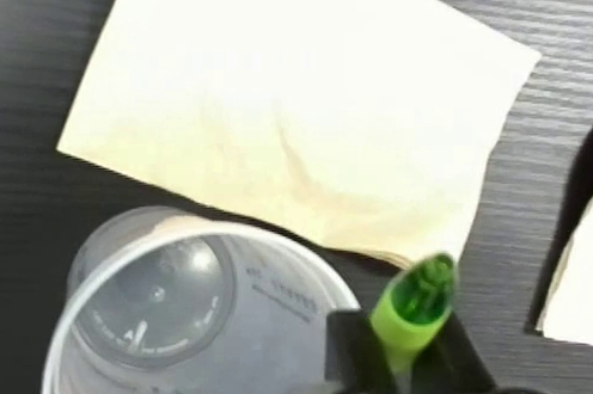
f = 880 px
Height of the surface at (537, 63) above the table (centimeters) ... 0
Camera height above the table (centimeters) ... 33
